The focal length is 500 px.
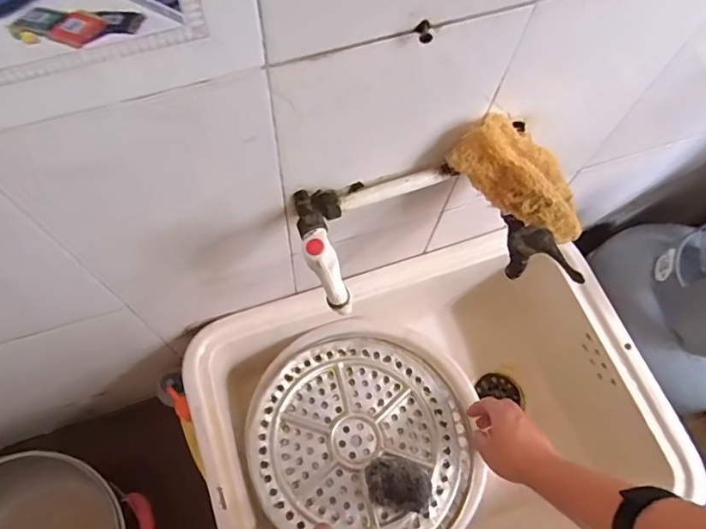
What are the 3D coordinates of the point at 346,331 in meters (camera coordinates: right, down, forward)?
(-0.009, 0.102, 0.746)

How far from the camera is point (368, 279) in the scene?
74.8 cm

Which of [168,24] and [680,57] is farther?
[680,57]

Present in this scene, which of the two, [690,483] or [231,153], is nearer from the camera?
[231,153]

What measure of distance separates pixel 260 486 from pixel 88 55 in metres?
0.541

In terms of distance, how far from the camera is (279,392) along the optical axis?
696 millimetres

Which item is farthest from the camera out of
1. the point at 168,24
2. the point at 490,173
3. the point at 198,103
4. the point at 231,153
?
the point at 490,173

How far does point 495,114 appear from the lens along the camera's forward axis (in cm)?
47.2

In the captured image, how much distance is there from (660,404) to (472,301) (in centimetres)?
30.5

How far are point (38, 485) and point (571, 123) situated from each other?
1087 mm

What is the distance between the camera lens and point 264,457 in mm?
652

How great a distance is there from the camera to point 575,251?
0.763m

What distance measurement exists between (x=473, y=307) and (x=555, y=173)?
0.415 meters

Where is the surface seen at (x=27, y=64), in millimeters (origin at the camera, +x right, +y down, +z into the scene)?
(-177, -108, 266)

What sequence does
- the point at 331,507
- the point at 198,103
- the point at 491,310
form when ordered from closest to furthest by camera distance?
the point at 198,103, the point at 331,507, the point at 491,310

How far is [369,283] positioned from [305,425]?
0.224 m

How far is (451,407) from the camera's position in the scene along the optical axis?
2.390 feet

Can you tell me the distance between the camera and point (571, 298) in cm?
74.9

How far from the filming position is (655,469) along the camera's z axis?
68.6 centimetres

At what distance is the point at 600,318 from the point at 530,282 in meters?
0.112

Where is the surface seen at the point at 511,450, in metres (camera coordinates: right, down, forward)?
(0.178, 0.210, 0.566)

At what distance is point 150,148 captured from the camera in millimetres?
363

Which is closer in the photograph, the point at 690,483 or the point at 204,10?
the point at 204,10
